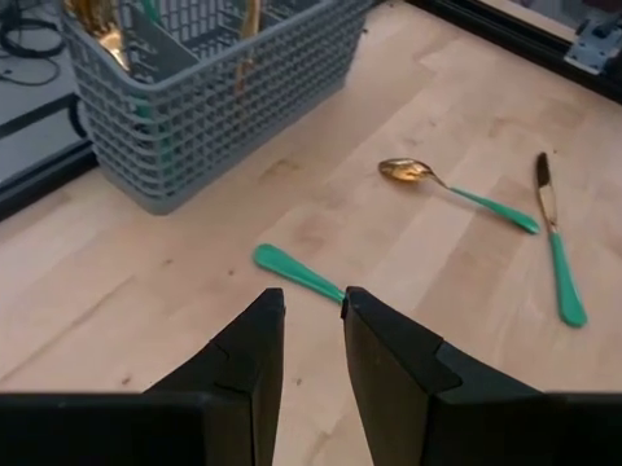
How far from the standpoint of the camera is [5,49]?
168.1 cm

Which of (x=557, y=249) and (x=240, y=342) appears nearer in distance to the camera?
(x=240, y=342)

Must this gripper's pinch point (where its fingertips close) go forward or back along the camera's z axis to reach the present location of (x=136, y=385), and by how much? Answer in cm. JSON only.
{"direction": "forward", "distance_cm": 15.3}

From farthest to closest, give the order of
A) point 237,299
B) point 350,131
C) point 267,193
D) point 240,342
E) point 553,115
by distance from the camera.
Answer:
point 553,115
point 350,131
point 267,193
point 237,299
point 240,342

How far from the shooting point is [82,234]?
0.33 metres

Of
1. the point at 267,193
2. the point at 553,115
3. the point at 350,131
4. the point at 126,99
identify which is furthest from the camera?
the point at 553,115

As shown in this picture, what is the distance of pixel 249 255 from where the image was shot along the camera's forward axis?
0.35 m

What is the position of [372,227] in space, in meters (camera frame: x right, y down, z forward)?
(0.055, -0.005, 0.391)

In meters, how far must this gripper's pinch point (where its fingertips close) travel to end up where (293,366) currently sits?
0.20

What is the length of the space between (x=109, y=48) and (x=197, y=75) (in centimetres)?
5.9

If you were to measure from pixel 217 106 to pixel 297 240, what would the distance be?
128mm

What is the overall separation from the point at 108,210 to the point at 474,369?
346mm

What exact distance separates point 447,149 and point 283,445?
36.0cm

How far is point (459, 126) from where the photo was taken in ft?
1.68

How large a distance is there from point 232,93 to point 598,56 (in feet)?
1.92

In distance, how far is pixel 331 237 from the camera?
0.38m

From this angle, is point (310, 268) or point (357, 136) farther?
point (357, 136)

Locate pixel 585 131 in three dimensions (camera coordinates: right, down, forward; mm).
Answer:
(344, -128, 555)

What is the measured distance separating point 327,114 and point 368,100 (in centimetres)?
6.5

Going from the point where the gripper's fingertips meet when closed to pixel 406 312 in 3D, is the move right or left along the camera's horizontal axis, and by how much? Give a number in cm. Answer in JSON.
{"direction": "right", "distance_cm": 7.4}

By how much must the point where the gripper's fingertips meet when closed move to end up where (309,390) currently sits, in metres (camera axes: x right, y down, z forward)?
(-0.004, 0.088, 0.178)

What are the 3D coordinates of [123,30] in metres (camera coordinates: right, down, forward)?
(-0.130, -0.140, 0.281)

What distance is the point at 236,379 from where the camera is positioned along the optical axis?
0.06 m

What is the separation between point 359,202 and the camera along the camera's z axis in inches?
16.02

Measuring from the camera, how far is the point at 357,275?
356 mm

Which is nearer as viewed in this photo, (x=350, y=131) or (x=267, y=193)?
(x=267, y=193)

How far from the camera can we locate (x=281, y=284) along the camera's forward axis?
0.34 metres
